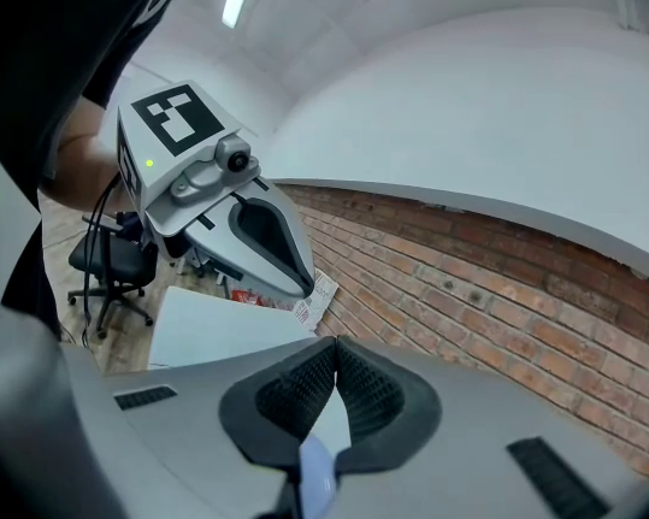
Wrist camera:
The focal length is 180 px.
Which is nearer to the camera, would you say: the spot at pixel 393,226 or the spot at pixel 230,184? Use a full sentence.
Between the spot at pixel 393,226 and the spot at pixel 230,184, the one closer to the camera is the spot at pixel 230,184.
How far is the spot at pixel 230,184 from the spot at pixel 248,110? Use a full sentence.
The estimated distance from the spot at pixel 248,110 to the spot at pixel 230,184 is 3.373 m.
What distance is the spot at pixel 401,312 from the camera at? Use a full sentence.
The spot at pixel 401,312 is at a depth of 0.587 m.
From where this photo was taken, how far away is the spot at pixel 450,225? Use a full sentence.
From the lens, the spot at pixel 450,225 is about 0.536 m away.
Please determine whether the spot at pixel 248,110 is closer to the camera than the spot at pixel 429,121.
no
